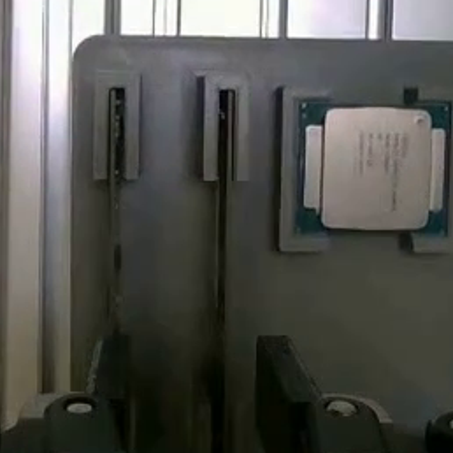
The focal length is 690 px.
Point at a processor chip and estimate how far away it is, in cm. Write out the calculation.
Location: (376, 148)
Edge pixels: (376, 107), (376, 229)
Span in the image = 229 − 107 = 122 px
True span ≈ 4.2 cm
Depth = focal length × true span ÷ span in the image = 690 × 4.2 ÷ 122 = 23.8 cm
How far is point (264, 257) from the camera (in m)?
0.250
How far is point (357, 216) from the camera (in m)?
0.237
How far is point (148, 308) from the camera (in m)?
0.251
